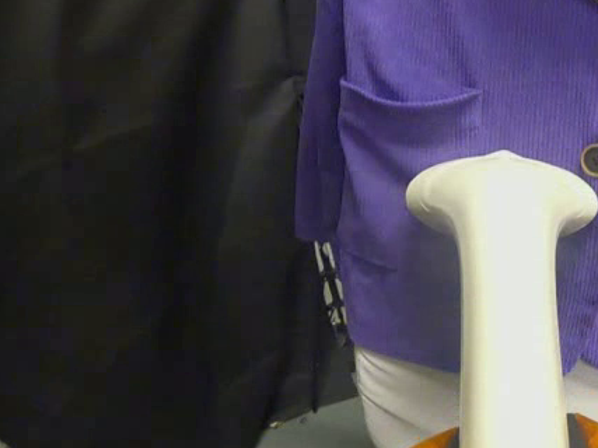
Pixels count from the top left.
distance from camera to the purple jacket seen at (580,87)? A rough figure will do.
24 cm
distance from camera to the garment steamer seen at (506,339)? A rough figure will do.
12 cm
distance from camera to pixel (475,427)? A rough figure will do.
10 cm
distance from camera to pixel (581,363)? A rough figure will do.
29 cm
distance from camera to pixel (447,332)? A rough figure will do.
33 cm
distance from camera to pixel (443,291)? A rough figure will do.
32 cm
